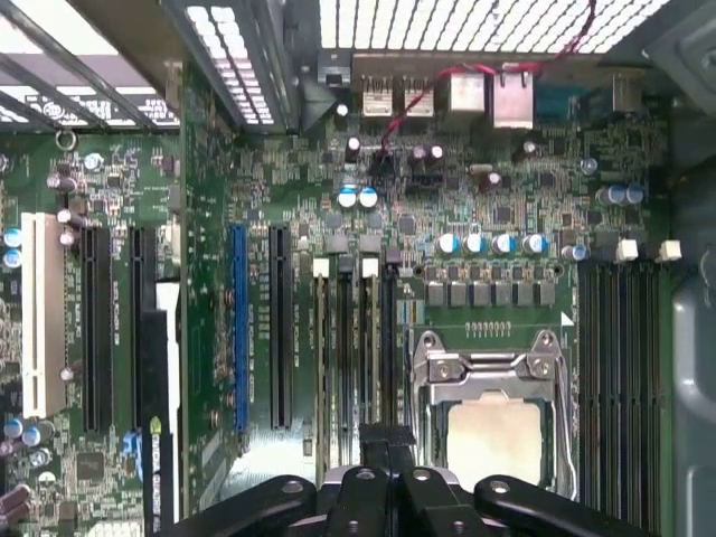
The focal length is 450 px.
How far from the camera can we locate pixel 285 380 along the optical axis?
200 mm

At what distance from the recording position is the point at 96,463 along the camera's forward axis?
0.647 ft

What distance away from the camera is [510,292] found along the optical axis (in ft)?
0.665

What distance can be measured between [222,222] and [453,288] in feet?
0.340

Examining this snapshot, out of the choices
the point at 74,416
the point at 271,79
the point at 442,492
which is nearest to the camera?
the point at 442,492

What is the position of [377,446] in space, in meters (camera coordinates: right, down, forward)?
(0.007, 0.053, 0.136)

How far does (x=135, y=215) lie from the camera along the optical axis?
199mm

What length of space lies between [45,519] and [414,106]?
0.246 meters

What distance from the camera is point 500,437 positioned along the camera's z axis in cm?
20.0

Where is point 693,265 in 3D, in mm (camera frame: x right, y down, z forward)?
(156, -4, 203)

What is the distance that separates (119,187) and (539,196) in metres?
0.194

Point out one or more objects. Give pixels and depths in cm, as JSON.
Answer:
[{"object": "CPU socket", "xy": [492, 430], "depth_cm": 20.0}]

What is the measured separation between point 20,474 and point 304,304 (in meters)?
0.148

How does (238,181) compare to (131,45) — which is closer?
(131,45)

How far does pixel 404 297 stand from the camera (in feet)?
0.673

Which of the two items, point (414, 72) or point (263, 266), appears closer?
point (414, 72)

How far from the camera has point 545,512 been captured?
95 mm

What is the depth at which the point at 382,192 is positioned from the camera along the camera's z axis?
205 mm
